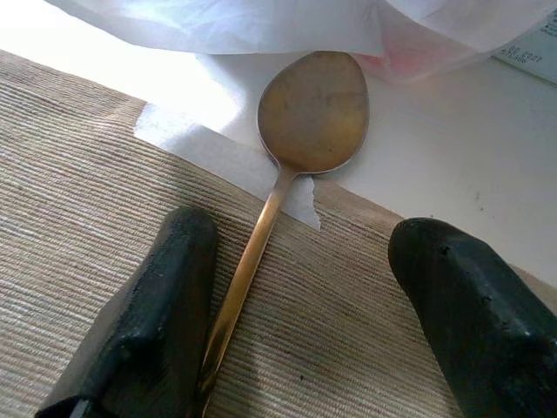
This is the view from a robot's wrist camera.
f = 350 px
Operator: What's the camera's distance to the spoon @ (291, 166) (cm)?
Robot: 11
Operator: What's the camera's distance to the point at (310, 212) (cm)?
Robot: 11
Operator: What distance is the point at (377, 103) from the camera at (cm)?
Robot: 13
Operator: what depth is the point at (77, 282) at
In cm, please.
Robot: 9
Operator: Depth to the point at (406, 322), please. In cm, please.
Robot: 10
